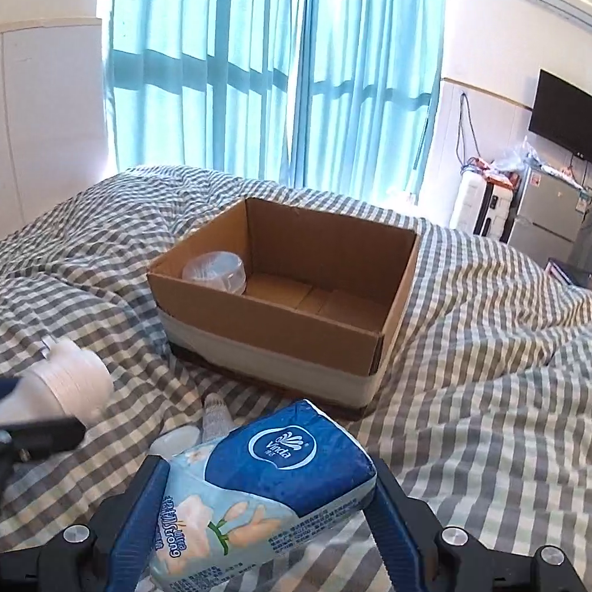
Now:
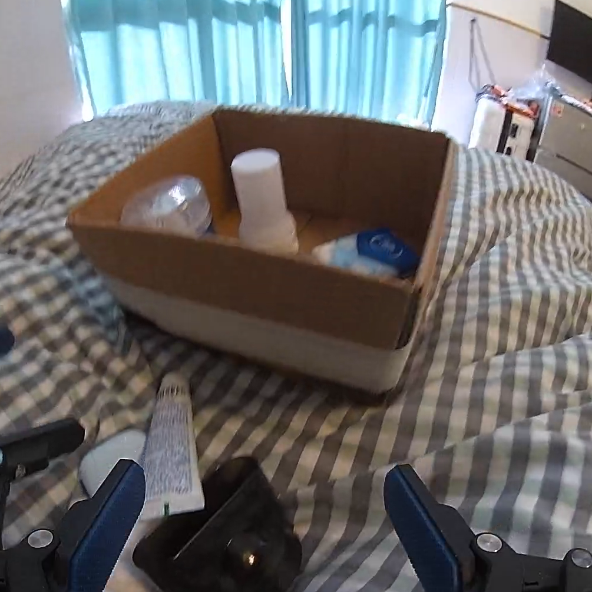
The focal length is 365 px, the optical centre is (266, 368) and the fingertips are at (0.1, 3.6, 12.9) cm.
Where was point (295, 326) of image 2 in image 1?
[304, 359]
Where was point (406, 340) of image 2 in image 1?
[375, 370]
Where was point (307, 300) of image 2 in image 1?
[313, 341]
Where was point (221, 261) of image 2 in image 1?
[253, 314]
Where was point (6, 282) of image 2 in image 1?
[88, 311]
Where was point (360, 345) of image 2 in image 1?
[345, 373]
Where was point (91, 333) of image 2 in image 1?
[153, 359]
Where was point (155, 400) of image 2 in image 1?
[203, 408]
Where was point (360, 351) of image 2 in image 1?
[345, 378]
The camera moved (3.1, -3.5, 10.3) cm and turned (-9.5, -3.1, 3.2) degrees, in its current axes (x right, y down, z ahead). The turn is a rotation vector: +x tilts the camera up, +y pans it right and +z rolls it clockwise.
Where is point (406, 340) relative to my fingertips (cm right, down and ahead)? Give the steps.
In image 1: (375, 370)
Lens distortion: small
With the camera's turn undone = (375, 370) rotated by (9.5, 3.1, -3.2) degrees = (397, 302)
Disparity in y = 302 - 340 = -38 px
Pixels from centre = 302 - 368 = -66 px
Depth = (focal length * move down - pixels from centre * move ahead) / disparity = (365 * (-3.5) - (-66) * 10.3) / (-38) = (-1277.5 - (-679.8)) / (-38) = -597.7 / (-38) = 15.7 cm
Right of the camera: about 6.4 cm
Down from the camera: about -1.3 cm
From the fingertips = (right, down, depth) - fingertips = (6.4, -1.3, 15.7) - (0.1, 3.6, 12.9) = (6.3, -4.9, 2.8) cm
Would closing now pinch that exact spot? no
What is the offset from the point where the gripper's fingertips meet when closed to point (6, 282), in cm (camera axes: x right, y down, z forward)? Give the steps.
In image 1: (88, 311)
Lens distortion: too large to triangulate
Estimated depth: about 21.4 cm
Right of the camera: about -19.2 cm
Down from the camera: about -6.3 cm
From the fingertips = (right, down, depth) - fingertips = (-19.2, -6.3, 21.4) - (0.1, 3.6, 12.9) = (-19.3, -9.9, 8.5) cm
Would closing now pinch that exact spot? no
